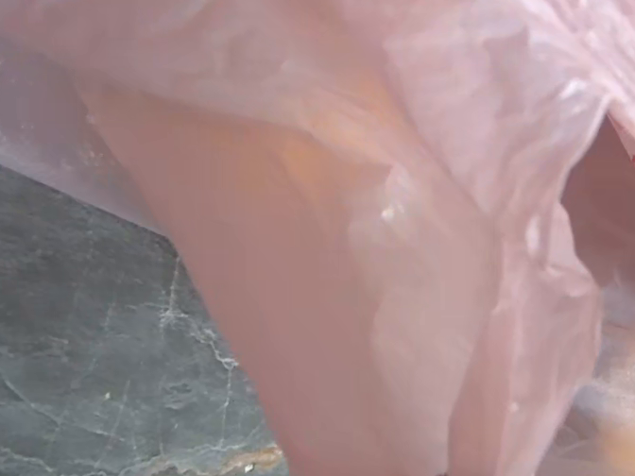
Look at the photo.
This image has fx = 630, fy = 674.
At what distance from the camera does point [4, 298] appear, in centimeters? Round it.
21 centimeters
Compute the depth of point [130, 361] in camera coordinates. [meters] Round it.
0.22 meters
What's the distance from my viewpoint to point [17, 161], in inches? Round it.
8 inches
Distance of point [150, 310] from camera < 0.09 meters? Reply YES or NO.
NO
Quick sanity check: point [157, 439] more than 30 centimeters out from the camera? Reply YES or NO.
NO
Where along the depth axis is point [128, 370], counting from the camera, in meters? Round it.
0.22 meters
